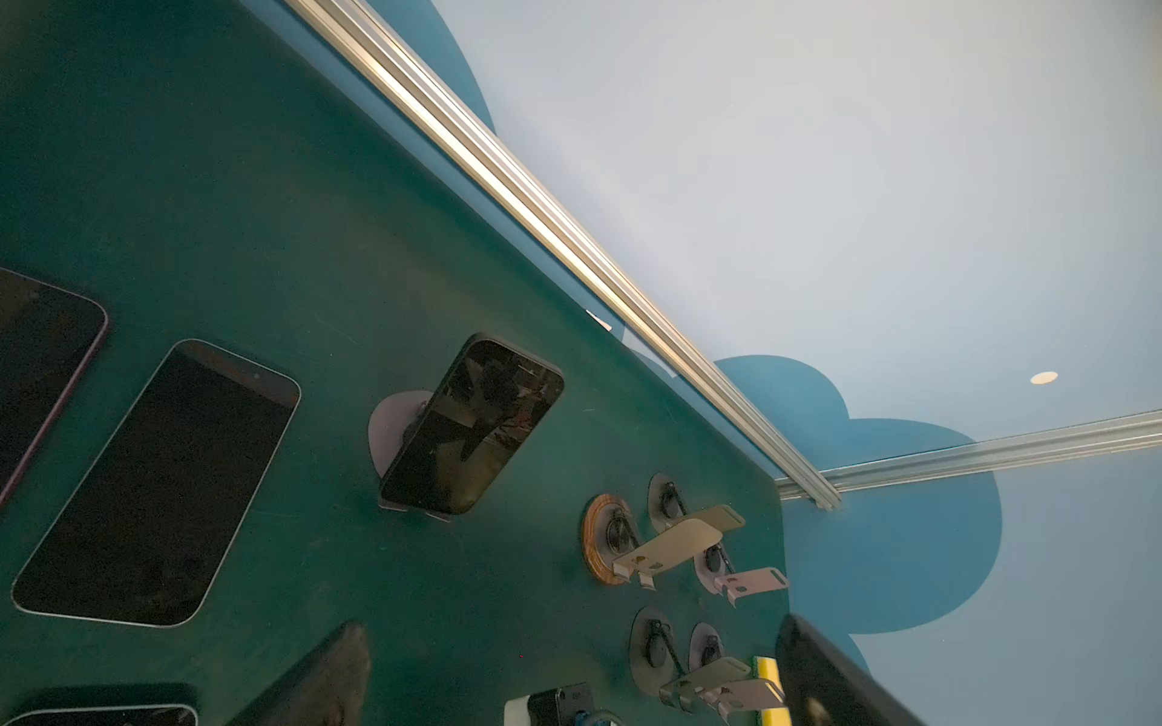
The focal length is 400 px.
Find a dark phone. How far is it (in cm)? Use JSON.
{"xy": [471, 433], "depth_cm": 26.8}
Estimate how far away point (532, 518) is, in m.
0.40
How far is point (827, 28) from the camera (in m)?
0.30
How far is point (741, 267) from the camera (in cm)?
47.2
